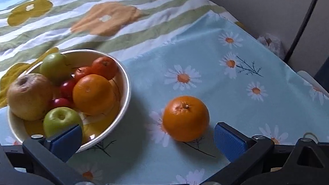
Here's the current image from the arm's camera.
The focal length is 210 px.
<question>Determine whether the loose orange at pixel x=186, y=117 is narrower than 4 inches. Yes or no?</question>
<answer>yes</answer>
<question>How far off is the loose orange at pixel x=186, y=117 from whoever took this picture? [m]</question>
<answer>around 0.251 metres</answer>
